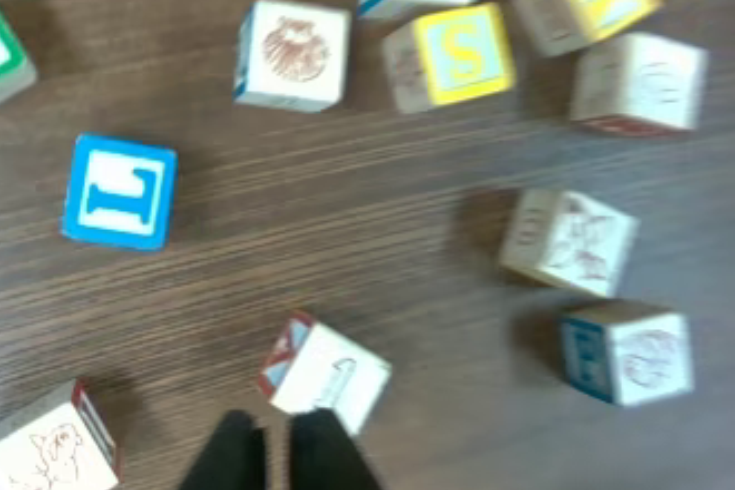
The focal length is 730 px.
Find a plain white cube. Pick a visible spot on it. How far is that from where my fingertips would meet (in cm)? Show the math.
Where the fingertips would meet: pixel (280, 446), depth ~ 9.5 cm
Plain white cube: pixel (569, 237), depth ~ 24.8 cm
Forward = object depth - fingertip depth = 24.8 - 9.5 = 15.3 cm
Right of the fingertips ~ 9.7 cm
Down from the fingertips ~ -1.8 cm
Total distance = sqrt(forward**2 + right**2 + down**2) = sqrt(15.3**2 + 9.7**2 + (-1.8)**2) = 18.2 cm
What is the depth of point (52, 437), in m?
0.214
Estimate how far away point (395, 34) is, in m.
0.254
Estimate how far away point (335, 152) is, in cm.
26.3
